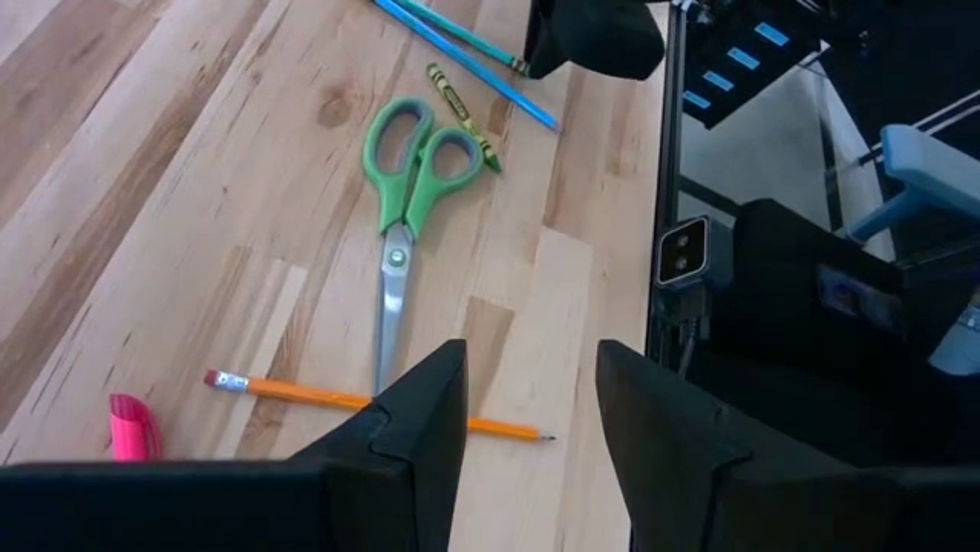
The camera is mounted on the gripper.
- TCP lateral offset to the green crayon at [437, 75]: left: 52 millimeters
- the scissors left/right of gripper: left
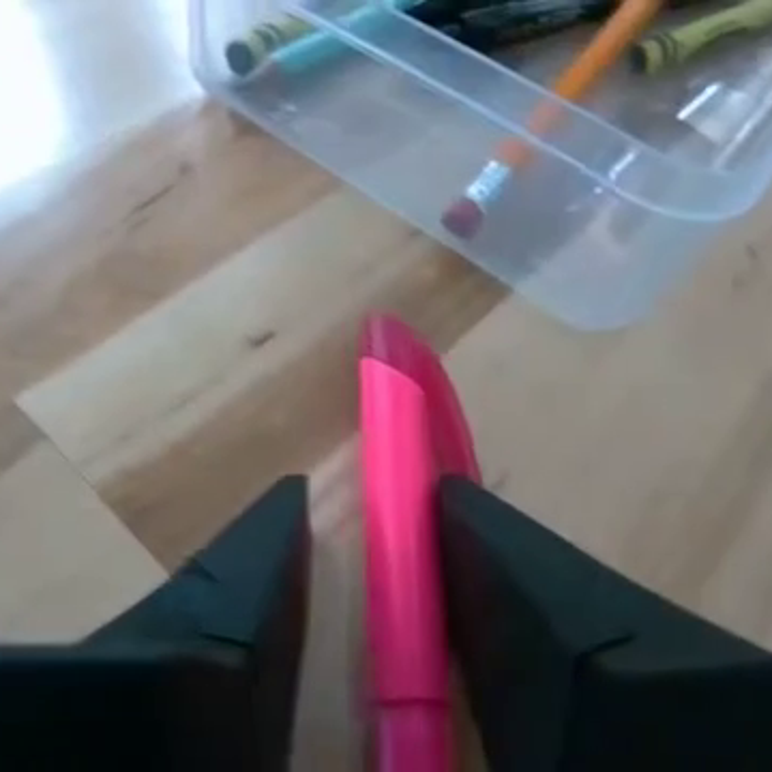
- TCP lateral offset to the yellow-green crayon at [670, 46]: right: 82 millimeters
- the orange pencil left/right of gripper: right
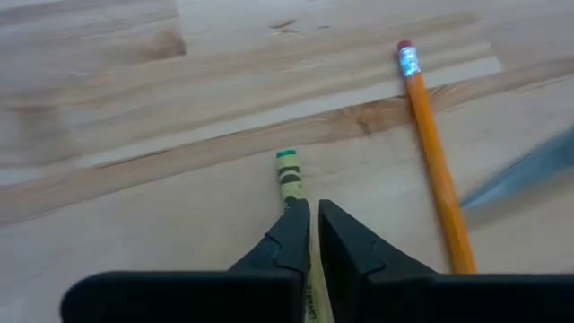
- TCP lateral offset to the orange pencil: right: 55 millimeters
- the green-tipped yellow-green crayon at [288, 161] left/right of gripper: left
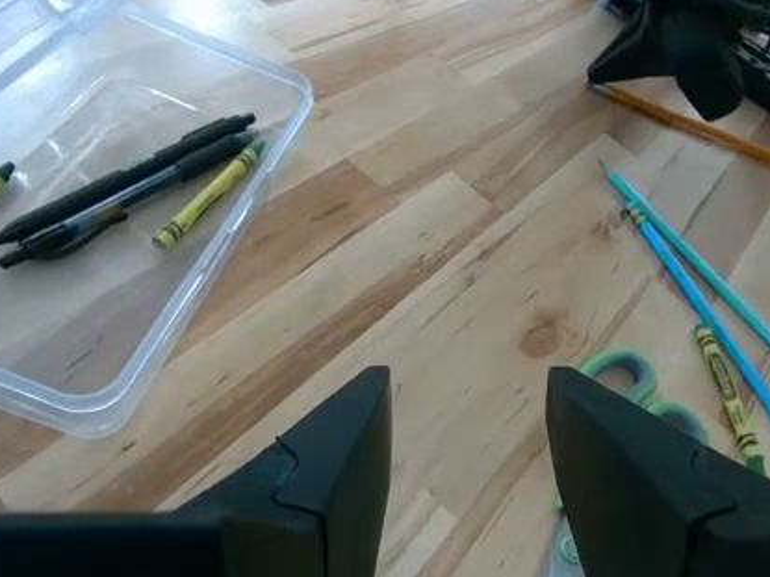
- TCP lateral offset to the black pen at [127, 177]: left: 152 millimeters
